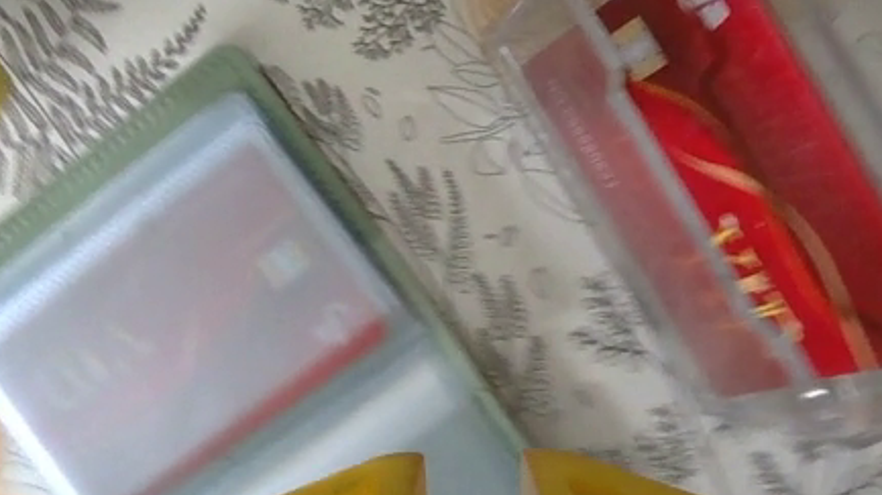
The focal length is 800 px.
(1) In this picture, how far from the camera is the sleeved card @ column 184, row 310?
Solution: 18 centimeters
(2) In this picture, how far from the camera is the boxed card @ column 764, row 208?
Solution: 15 centimeters
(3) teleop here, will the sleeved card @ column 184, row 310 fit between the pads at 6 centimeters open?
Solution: no
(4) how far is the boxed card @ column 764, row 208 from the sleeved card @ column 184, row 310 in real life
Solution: 13 centimeters
